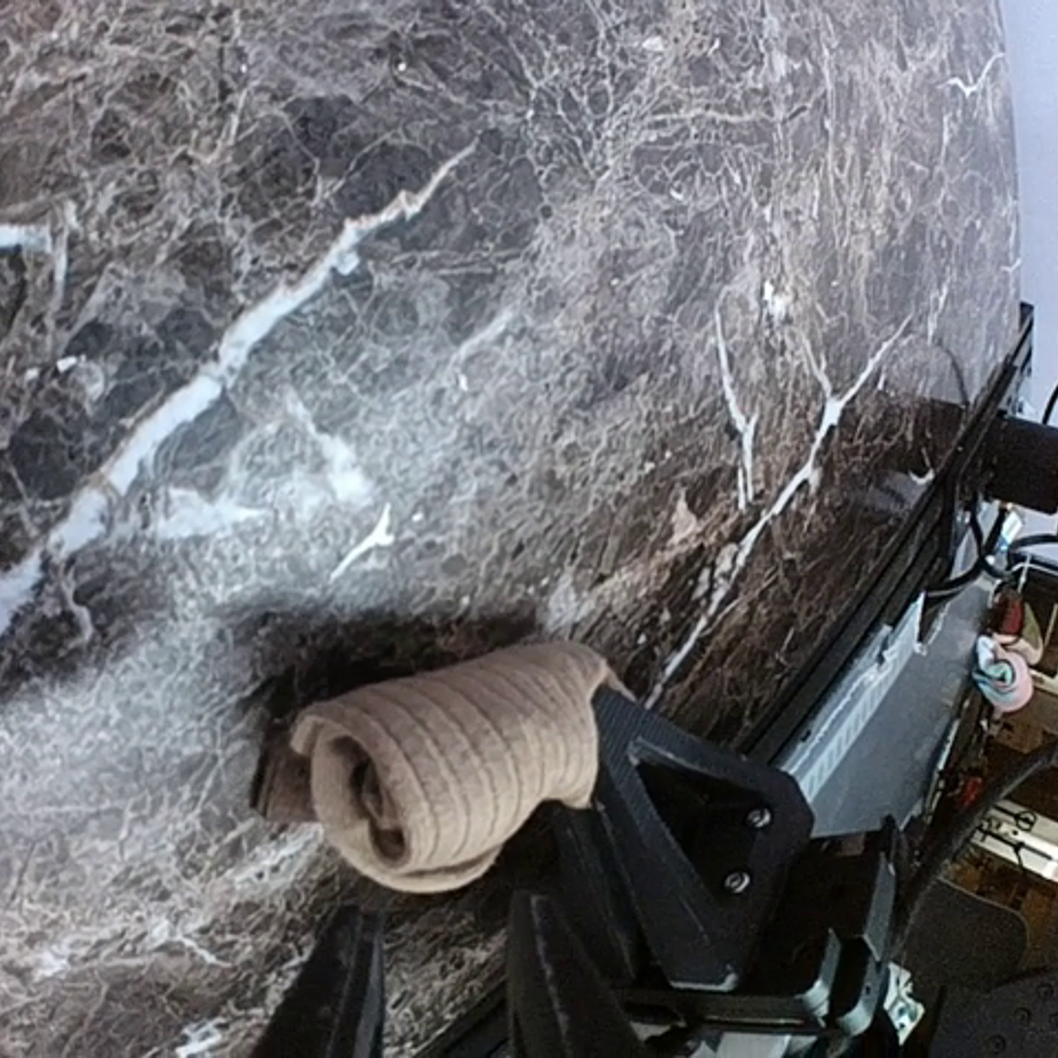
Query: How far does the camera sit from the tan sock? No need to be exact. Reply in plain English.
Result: Along the camera's viewing axis, the tan sock is 13 cm out.
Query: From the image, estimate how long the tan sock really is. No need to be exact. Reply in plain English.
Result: End to end, the tan sock spans about 7 cm.
